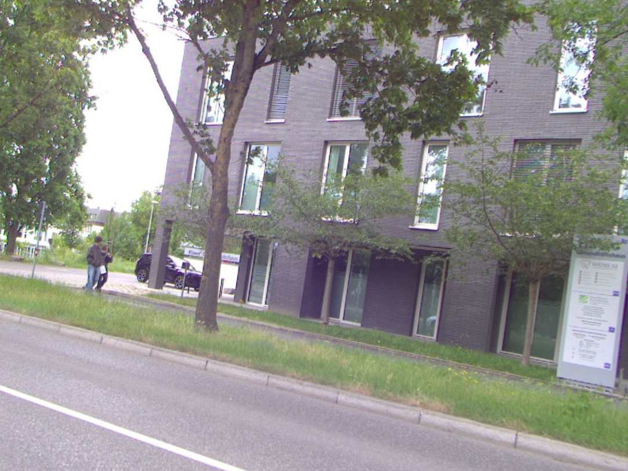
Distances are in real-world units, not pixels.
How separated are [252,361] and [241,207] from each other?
39.9ft

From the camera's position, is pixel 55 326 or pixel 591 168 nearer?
pixel 55 326

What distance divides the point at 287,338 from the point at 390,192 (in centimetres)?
617

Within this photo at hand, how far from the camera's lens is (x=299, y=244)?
16.8 m

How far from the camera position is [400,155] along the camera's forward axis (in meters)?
11.0

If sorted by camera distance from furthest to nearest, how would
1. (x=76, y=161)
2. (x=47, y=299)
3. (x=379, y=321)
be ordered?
(x=76, y=161), (x=379, y=321), (x=47, y=299)

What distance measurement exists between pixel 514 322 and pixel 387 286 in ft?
13.4

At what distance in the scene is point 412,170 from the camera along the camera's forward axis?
1905 centimetres

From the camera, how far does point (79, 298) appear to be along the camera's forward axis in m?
14.2

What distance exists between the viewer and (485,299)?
1747 centimetres

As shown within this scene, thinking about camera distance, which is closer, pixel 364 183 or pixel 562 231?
pixel 562 231

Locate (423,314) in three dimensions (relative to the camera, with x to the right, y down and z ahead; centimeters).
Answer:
(360, 259, 1993)

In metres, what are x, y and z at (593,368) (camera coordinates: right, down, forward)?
(5.56, 2.61, 12.35)

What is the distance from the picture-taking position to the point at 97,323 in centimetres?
961

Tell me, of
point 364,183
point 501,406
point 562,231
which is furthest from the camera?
point 364,183

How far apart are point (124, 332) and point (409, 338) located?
9.04 m

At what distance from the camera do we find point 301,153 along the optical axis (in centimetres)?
2109

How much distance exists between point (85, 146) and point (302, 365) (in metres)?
30.3

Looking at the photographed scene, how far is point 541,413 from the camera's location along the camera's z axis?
6970mm

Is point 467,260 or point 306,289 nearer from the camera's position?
point 467,260

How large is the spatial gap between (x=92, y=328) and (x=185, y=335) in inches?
61.3

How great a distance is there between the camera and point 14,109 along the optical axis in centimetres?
1572

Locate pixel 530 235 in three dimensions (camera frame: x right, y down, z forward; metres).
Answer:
(5.02, 0.02, 14.35)
